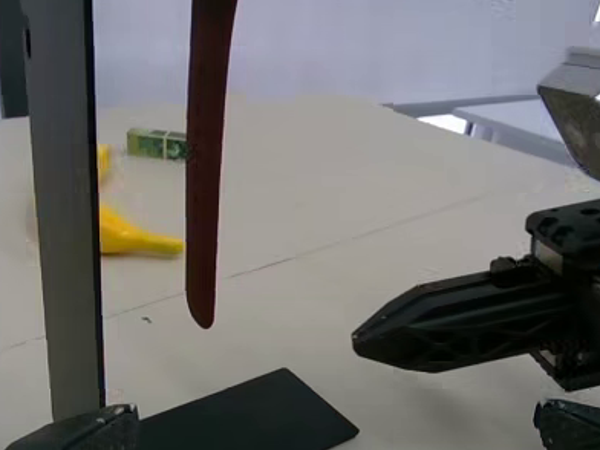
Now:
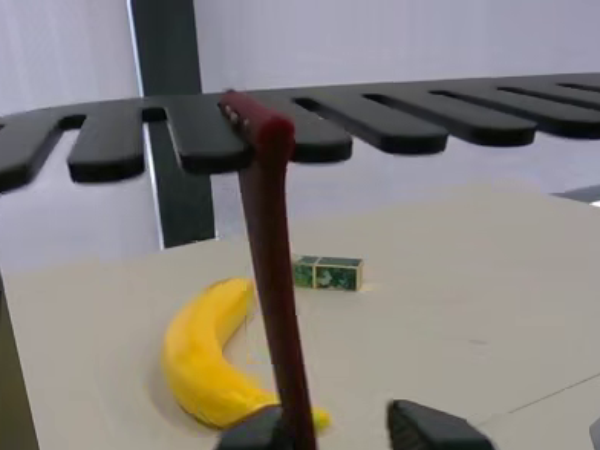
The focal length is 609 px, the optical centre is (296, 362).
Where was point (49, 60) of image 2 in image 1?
out of view
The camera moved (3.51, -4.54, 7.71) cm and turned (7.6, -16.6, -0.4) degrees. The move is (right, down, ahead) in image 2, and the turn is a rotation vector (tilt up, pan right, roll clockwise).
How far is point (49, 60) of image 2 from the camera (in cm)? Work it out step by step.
Match in image 1: out of view, so can't triangulate
Estimated depth ~ 60.0 cm
